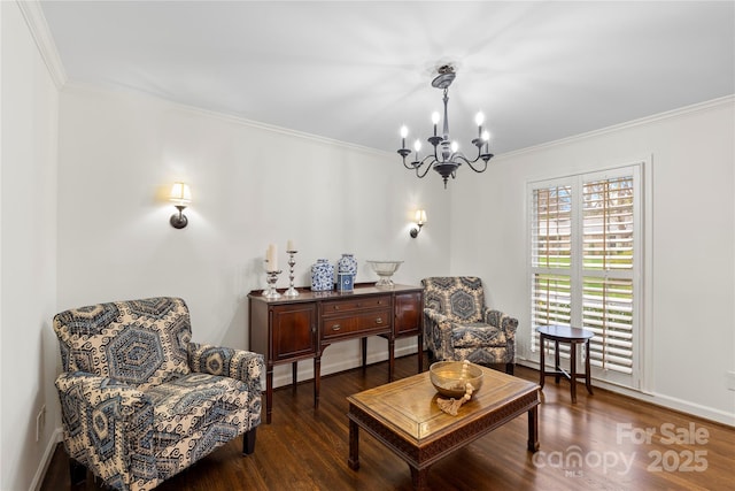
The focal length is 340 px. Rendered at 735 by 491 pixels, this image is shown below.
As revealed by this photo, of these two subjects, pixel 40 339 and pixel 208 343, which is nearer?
pixel 40 339

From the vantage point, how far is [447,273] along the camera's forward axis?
4.69m

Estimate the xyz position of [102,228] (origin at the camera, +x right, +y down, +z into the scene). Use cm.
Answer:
(-194, -13, 250)

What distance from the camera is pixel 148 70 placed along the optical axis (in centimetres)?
229

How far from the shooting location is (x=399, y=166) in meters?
4.21

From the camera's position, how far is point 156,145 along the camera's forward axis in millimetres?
2717

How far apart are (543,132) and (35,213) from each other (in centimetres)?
400

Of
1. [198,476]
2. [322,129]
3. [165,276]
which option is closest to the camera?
[198,476]

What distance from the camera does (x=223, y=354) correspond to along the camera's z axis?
2.30 metres

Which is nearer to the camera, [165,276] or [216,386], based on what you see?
[216,386]

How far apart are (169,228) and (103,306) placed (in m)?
0.79

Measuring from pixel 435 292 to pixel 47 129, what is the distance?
364 centimetres

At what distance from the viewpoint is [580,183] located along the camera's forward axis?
3441 mm

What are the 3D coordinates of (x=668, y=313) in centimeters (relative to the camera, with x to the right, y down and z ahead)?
(257, 58, 290)

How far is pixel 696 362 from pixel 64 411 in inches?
173

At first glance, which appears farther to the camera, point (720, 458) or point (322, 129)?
point (322, 129)

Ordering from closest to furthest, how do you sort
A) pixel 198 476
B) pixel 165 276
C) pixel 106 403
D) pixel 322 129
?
pixel 106 403, pixel 198 476, pixel 165 276, pixel 322 129

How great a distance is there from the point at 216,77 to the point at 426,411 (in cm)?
255

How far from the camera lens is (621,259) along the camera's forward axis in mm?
3148

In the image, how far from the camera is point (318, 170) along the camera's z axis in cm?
359

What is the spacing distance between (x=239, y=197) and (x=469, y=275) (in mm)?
2996

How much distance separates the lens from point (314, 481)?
1.96 meters

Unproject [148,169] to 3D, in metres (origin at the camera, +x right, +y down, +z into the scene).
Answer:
(-1.72, -0.60, 2.68)
